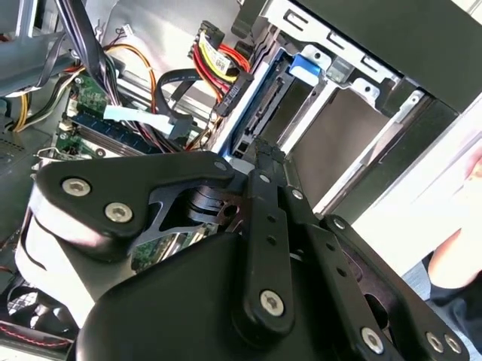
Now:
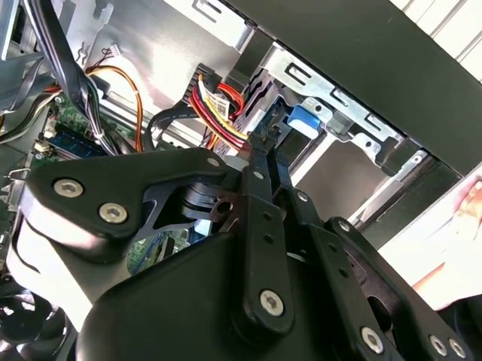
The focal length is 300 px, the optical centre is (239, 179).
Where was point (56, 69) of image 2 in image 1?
[76, 41]
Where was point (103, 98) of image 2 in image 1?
[119, 77]
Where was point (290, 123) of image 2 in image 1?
[292, 72]
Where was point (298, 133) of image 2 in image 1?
[300, 82]
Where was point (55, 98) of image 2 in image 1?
[75, 79]
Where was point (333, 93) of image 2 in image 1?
[329, 37]
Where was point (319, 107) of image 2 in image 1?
[318, 55]
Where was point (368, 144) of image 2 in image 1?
[367, 89]
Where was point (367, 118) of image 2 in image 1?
[364, 60]
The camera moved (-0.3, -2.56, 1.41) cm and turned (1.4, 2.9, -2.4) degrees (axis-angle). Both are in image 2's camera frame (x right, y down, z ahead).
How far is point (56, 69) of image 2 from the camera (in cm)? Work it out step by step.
In image 1: (76, 41)
Lens distortion: small
With the camera's turn undone = (76, 41) rotated by (-1.4, -2.9, 2.4) degrees = (64, 39)
Shift in y = 39 - 69 = -30 px
Pixels from centre = 39 - 179 = -140 px
Depth = (focal length * move down - pixels from centre * move ahead) / shift = (300 * (-2.56) - (-140) * 1.41) / (-30) = (-768 - (-197.4)) / (-30) = -570.6 / (-30) = 19.0 cm
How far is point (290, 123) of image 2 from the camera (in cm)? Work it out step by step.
In image 1: (292, 72)
Lens distortion: small
With the camera's turn undone = (292, 72) rotated by (-1.4, -2.9, 2.4) degrees = (280, 83)
Shift in y = 83 - 123 = -40 px
Pixels from centre = 83 - 179 = -96 px
Depth = (focal length * move down - pixels from centre * move ahead) / shift = (300 * (-2.56) - (-96) * 1.41) / (-40) = (-768 - (-135.36)) / (-40) = -632.64 / (-40) = 15.8 cm
